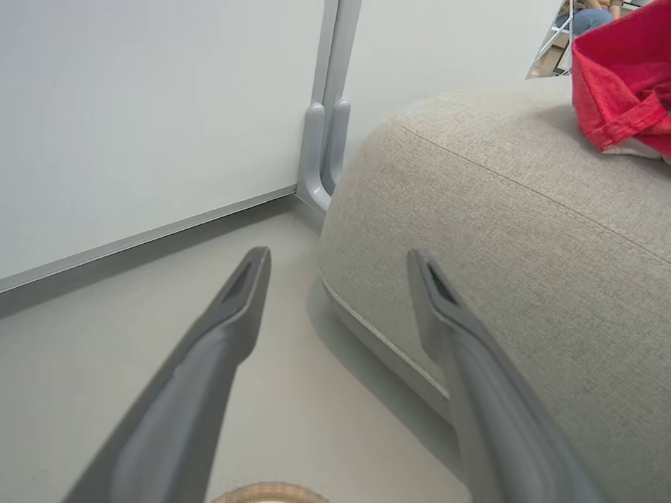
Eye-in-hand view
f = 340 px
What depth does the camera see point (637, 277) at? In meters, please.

0.22

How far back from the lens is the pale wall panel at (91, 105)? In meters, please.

0.34

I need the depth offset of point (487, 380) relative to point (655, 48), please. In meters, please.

-0.19

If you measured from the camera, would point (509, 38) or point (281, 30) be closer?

point (281, 30)

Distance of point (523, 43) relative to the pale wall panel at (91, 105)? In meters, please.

1.10

